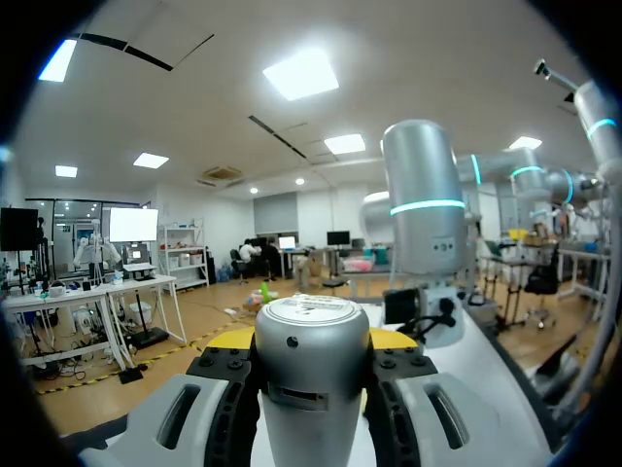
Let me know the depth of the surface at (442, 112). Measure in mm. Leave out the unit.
1991
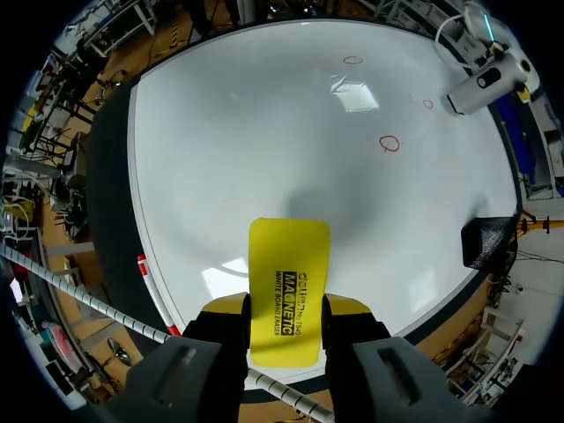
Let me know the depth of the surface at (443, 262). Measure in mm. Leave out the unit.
202
